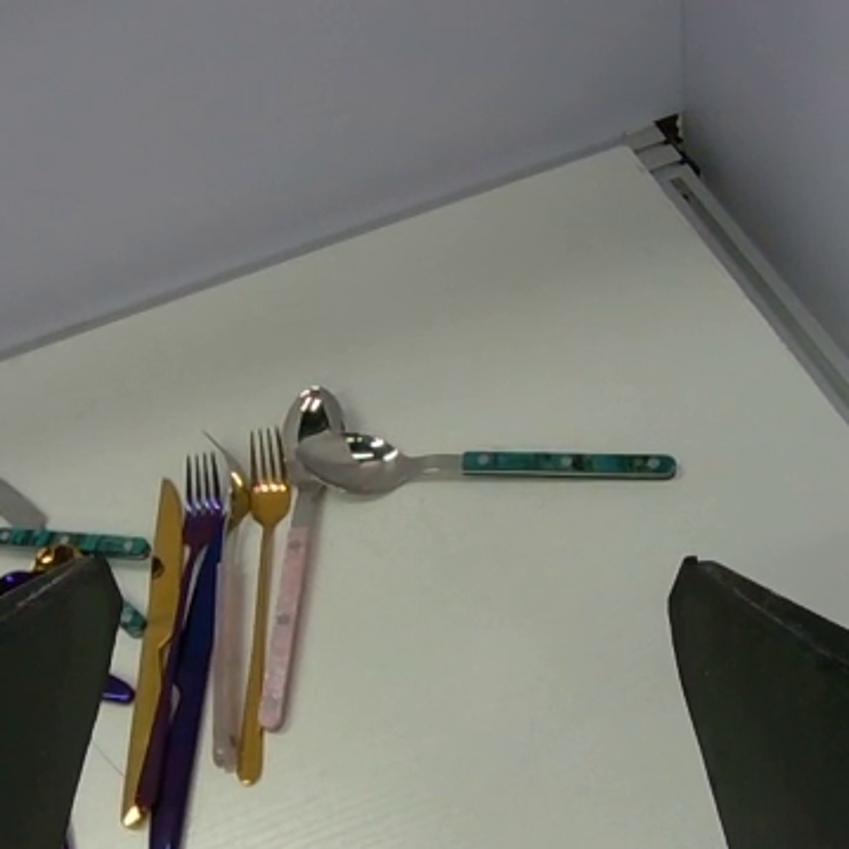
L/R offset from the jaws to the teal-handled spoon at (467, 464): 4.3 centimeters to the right
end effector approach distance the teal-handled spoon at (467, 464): 25.6 centimeters
